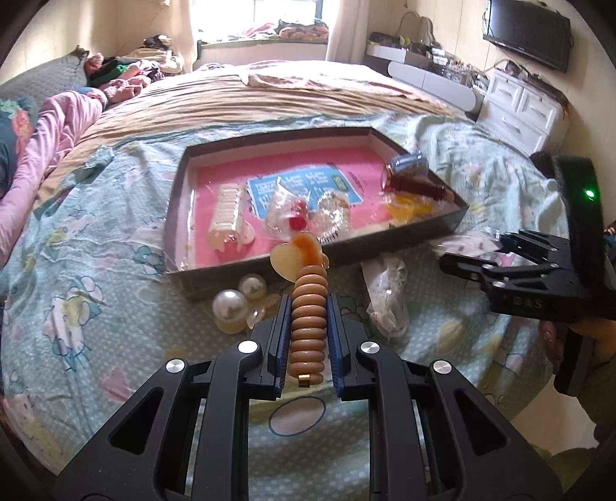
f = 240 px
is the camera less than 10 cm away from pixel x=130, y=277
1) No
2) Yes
1)
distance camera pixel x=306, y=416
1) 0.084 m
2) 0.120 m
2)
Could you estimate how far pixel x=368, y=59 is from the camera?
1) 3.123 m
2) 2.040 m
2)
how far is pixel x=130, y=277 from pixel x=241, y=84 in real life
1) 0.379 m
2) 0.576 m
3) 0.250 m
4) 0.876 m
4)
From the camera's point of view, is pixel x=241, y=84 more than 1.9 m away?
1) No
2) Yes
1)
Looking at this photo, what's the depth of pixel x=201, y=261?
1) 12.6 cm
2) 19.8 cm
2)
